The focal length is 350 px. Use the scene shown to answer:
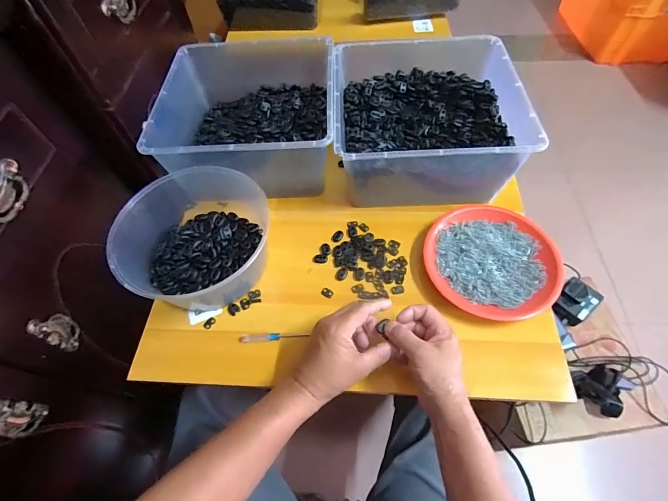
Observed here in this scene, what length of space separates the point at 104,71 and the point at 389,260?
1.689ft

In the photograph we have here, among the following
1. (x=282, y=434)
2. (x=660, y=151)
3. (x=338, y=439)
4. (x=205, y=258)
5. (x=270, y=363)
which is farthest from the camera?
(x=660, y=151)

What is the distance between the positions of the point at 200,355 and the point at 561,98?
189.0 cm

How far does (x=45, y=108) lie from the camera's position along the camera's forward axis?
45.3 cm

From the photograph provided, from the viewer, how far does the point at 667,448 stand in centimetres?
83.7

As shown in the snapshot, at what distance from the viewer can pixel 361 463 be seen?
832 millimetres

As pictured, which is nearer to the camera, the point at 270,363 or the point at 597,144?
the point at 270,363

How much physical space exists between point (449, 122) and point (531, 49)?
4.651 feet

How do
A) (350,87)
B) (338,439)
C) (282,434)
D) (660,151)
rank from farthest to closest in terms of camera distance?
(660,151), (338,439), (350,87), (282,434)

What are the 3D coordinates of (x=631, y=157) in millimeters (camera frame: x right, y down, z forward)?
(1346, -419, 1601)

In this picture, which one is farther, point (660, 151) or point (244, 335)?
point (660, 151)

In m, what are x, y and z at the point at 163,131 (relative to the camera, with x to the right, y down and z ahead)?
(-0.286, -0.199, 0.593)

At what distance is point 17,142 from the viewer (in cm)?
42.6

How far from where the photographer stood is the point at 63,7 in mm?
450

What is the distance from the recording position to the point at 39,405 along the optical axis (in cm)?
47.6

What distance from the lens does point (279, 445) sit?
0.39m

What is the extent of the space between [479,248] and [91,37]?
2.102ft

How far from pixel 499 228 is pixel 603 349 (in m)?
0.39

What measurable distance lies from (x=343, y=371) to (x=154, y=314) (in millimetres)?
315

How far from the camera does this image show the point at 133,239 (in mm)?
556

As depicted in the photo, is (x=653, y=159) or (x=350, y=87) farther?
(x=653, y=159)

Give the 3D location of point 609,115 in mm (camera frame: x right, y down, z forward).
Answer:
(1221, -598, 1569)

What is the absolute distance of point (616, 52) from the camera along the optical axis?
63.02 inches
